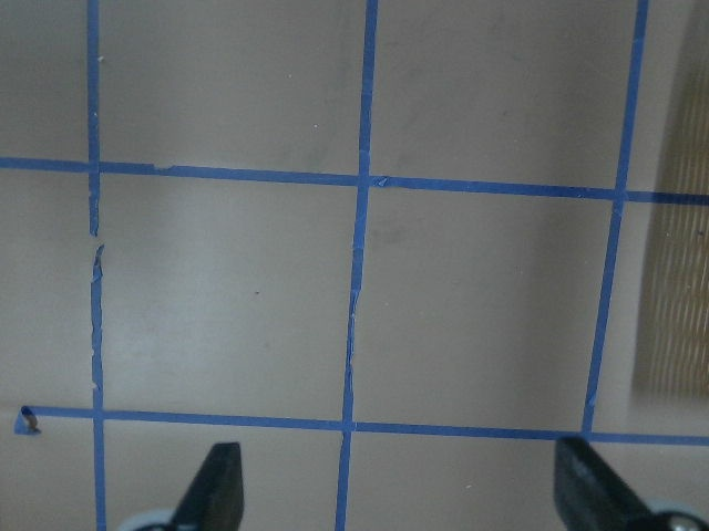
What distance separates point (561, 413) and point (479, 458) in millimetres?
93

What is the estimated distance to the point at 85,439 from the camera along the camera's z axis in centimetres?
51.2

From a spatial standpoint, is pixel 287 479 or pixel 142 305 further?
pixel 287 479

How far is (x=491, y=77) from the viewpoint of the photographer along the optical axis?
0.458 meters

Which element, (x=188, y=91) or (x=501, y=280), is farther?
(x=501, y=280)

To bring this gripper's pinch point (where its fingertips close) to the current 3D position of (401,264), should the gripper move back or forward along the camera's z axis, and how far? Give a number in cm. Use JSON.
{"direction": "forward", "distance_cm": 32.6}

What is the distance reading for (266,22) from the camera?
17.67 inches

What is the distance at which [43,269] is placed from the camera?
48.3 centimetres

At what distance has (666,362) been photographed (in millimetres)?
504

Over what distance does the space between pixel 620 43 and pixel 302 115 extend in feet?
0.948

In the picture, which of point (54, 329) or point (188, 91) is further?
point (54, 329)

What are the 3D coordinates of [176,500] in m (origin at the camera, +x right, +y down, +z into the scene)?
(-0.184, 0.240, 0.524)

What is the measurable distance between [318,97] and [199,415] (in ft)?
1.067

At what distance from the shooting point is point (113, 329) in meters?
0.493

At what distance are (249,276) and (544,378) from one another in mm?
303

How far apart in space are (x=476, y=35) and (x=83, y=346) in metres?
0.465

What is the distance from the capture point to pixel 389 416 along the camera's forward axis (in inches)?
20.12

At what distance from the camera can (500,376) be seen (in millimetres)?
505

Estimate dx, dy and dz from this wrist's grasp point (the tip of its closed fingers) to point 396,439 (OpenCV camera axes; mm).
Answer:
(27, 117, 355)

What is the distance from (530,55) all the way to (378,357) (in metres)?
0.309

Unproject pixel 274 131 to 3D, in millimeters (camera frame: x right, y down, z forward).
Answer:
(-74, -121, 464)

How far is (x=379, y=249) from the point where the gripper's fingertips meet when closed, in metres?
0.331

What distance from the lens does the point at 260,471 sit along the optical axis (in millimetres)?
519

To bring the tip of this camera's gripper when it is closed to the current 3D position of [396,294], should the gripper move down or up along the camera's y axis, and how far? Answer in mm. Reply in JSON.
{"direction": "up", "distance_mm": 30}

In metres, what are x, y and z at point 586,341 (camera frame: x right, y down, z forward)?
(0.223, 0.074, 0.500)
